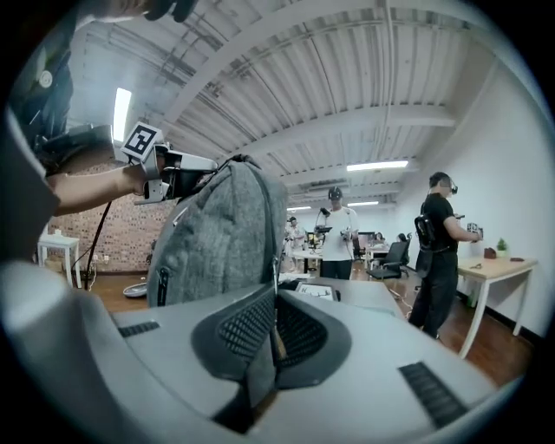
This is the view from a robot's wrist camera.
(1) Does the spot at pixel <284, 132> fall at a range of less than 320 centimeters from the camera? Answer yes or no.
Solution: yes
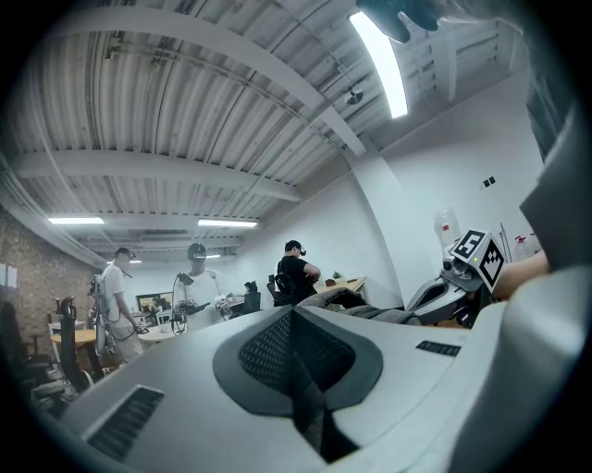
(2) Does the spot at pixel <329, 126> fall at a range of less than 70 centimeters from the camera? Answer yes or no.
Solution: no
